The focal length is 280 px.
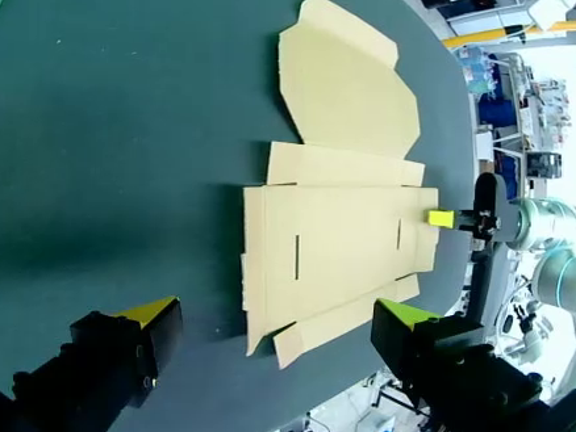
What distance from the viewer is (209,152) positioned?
20.3 cm

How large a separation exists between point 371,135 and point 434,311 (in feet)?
1.463

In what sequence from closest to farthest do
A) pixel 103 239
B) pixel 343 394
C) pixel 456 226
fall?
pixel 103 239, pixel 456 226, pixel 343 394

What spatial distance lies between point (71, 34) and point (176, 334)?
0.690 feet

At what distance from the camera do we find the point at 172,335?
10.1 cm

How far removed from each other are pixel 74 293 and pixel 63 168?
0.283 feet

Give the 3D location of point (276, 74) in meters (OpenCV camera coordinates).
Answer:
(-0.010, -0.131, 0.232)

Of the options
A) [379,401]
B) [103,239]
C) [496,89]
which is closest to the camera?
[103,239]

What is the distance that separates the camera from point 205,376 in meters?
0.214

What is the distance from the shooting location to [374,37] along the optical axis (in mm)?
320

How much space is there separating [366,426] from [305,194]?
2.628 meters

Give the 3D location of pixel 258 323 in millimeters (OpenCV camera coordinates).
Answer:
(-27, 100, 241)

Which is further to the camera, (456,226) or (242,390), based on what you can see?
(456,226)

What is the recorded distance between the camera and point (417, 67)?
0.409m

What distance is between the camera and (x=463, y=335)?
0.072 meters

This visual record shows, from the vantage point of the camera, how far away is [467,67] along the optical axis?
267.3 cm

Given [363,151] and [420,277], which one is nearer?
[363,151]

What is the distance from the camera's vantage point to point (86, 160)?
14.6cm

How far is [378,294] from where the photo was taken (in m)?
0.361

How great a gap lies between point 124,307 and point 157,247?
0.175 feet

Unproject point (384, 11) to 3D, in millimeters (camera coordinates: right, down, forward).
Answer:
(164, -335, 345)

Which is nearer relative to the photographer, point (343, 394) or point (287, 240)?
point (287, 240)

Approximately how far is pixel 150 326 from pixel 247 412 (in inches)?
9.54
